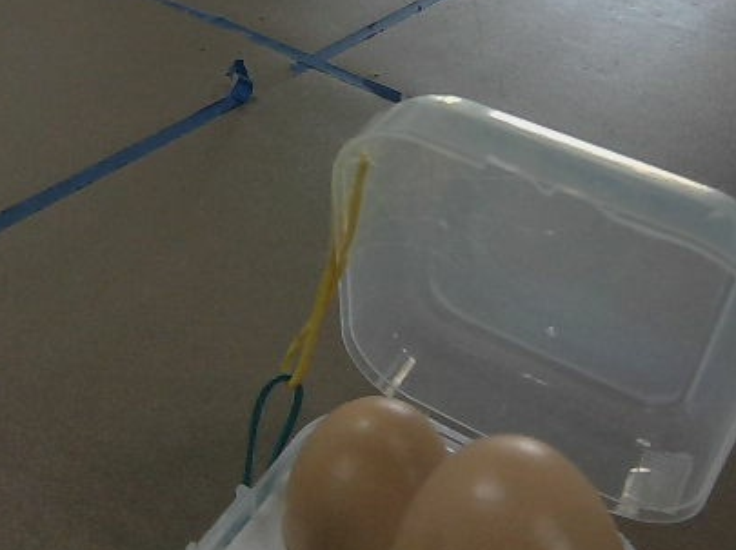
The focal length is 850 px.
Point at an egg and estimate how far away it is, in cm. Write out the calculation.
Position in the image: (506, 516)
Opposite edges: (406, 511), (607, 511)
Size in pixels = 607 − 406 = 201 px
Real size ≈ 3.4 cm
Depth = focal length × real size / size in pixels = 850 × 3.4 / 201 = 14.4 cm
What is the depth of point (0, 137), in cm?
39.5
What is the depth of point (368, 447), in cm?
19.5
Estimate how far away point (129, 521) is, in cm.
24.5
